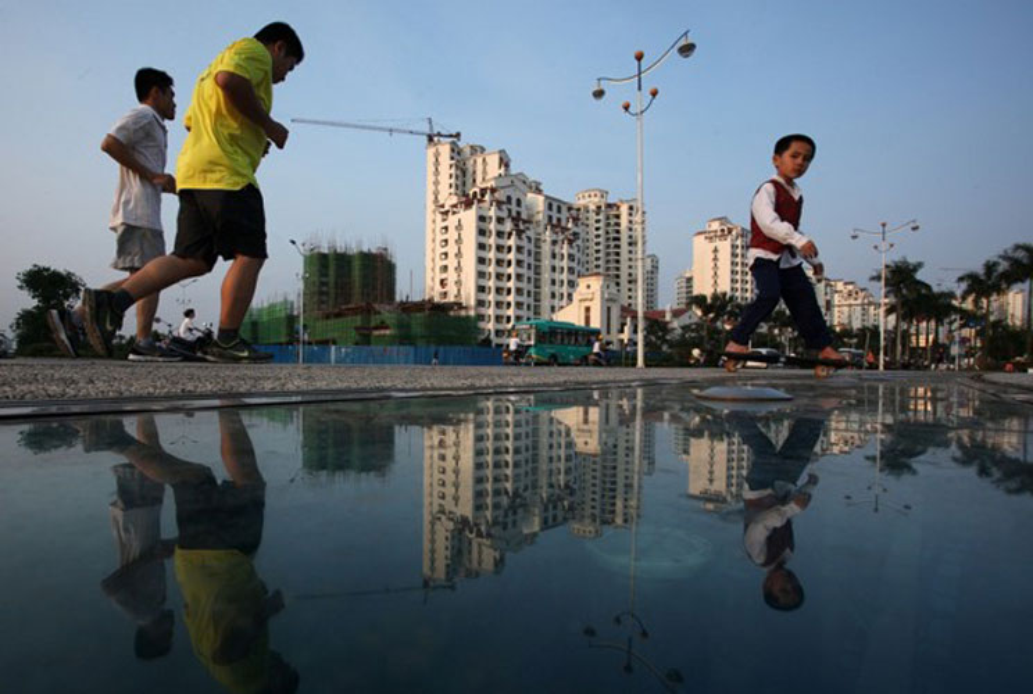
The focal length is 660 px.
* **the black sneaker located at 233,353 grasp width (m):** 0.1
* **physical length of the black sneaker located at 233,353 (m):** 0.3
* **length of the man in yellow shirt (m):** 1.5
